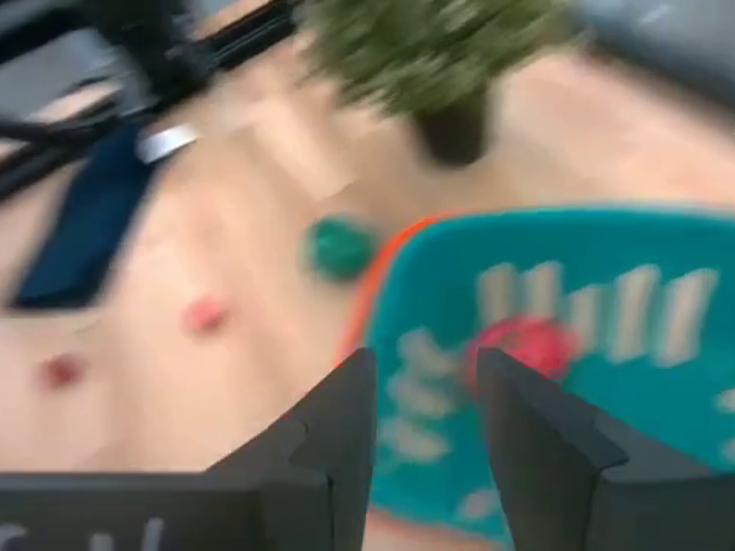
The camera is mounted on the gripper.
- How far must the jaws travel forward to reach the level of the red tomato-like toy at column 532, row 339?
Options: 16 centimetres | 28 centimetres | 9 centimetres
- 16 centimetres
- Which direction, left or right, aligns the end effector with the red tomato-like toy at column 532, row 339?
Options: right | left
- right
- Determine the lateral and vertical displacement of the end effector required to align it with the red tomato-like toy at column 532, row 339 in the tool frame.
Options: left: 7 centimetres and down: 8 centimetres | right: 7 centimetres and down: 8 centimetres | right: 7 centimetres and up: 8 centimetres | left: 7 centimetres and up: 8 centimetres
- right: 7 centimetres and down: 8 centimetres
